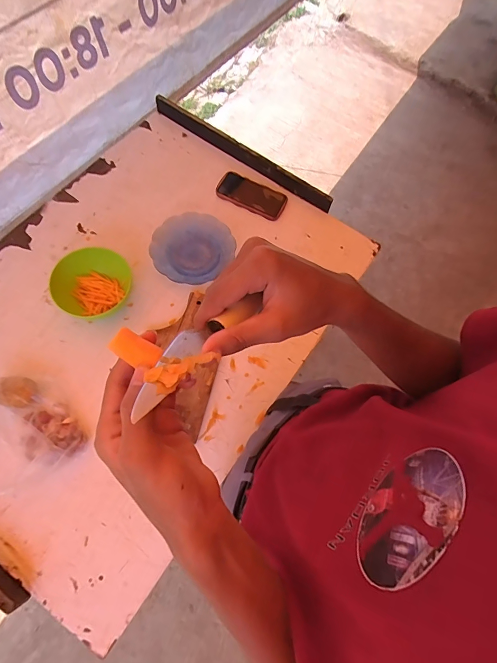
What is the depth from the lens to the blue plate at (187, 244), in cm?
79.5
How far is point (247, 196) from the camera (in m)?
0.855
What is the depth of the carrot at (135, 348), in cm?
24.0
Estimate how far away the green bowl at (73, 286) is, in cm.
72.4
